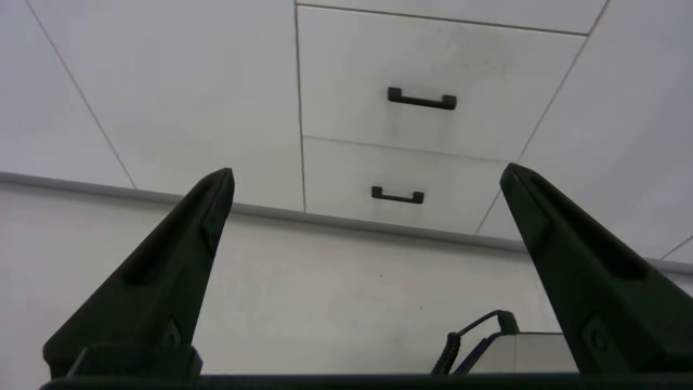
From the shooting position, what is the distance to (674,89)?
19.31 inches

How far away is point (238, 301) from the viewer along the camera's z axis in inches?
29.43

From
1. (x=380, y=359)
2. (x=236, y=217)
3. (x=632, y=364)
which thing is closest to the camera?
(x=632, y=364)

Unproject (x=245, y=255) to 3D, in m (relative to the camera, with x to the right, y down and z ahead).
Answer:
(-0.230, 0.129, 0.812)

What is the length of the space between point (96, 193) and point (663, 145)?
1.201 meters

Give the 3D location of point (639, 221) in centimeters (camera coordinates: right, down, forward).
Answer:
(56.7, 4.5, 67.9)

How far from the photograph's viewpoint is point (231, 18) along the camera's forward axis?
0.497 metres

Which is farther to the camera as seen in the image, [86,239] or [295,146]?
[86,239]

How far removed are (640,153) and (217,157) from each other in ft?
2.432

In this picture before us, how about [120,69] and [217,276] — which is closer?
[120,69]

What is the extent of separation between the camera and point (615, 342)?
79 millimetres

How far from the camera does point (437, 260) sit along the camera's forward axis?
81.8 centimetres

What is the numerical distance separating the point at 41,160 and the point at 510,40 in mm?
952

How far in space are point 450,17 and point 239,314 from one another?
653mm

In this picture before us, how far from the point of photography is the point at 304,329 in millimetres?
717

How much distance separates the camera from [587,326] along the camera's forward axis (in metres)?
0.089

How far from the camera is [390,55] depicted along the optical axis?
0.506 metres

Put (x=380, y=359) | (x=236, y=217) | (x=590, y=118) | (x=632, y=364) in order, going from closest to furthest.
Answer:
1. (x=632, y=364)
2. (x=590, y=118)
3. (x=380, y=359)
4. (x=236, y=217)

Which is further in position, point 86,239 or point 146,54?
point 86,239

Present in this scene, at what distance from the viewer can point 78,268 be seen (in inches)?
31.31

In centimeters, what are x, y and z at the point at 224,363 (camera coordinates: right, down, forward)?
(-23.2, 31.5, 67.4)

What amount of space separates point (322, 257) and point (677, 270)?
2.599ft

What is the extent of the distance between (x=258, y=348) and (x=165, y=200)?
442 mm
